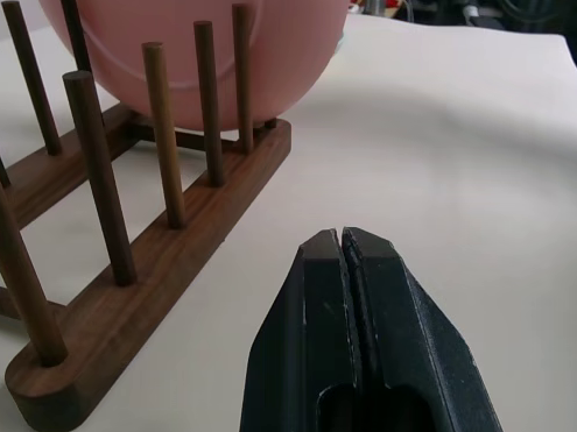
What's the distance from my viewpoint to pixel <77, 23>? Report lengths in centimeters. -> approx. 25.1 cm
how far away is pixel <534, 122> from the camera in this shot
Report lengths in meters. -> approx. 0.348 m
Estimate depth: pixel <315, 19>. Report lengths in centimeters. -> approx. 22.4 cm
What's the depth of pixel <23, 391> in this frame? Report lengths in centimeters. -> approx. 13.8 cm
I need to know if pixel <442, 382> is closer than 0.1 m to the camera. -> yes
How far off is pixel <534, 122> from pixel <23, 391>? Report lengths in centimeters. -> approx. 36.2 cm
